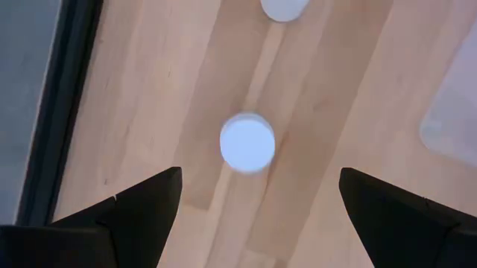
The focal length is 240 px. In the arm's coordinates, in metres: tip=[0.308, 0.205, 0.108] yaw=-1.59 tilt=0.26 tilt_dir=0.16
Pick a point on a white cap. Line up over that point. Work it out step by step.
White cap: at (247, 137)
Going straight down, the gripper lands at: (259, 158)
Error right in the image: about -0.007 m
Error up in the image: about 0.014 m
Image right, in the arm's axes = (cos(yaw), sin(yaw)) = (cos(-1.59), sin(-1.59)) = (-0.019, -1.000)
Image up, in the arm's axes = (-sin(yaw), cos(yaw)) = (1.000, -0.019)
Move = error right * image right + error up * image up = -0.007 * (-0.019, -1.000) + 0.014 * (1.000, -0.019) = (0.014, 0.007) m
New position = tip + move = (0.308, 0.205) + (0.014, 0.007) = (0.322, 0.212) m
Distance to move = sqrt(0.014^2 + 0.007^2) = 0.016 m
Lined up already (within 0.02 m)? 0.016 < 0.02, so yes
